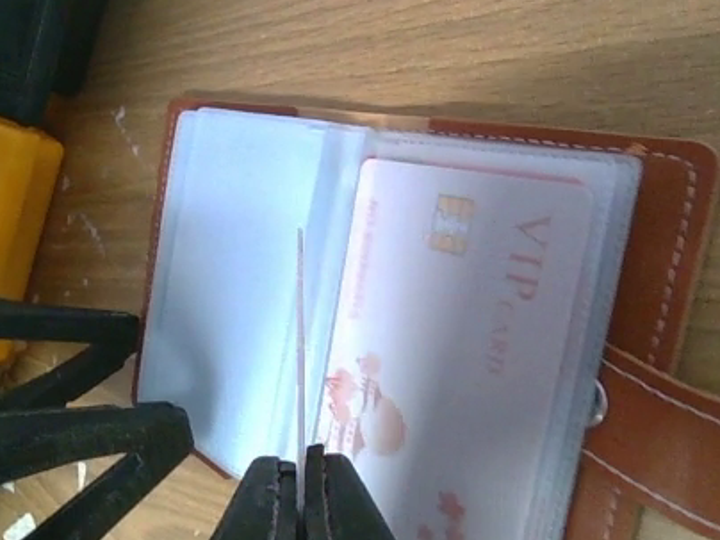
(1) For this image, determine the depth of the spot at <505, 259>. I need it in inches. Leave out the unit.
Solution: 5.3
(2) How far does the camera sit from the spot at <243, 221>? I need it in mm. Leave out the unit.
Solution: 186
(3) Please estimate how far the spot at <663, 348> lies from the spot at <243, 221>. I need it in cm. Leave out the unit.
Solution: 10.6
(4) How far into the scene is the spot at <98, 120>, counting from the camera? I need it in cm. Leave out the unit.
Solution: 25.5
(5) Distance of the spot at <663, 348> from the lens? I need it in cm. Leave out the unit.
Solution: 12.7
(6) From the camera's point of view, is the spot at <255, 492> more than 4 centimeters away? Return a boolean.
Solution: true
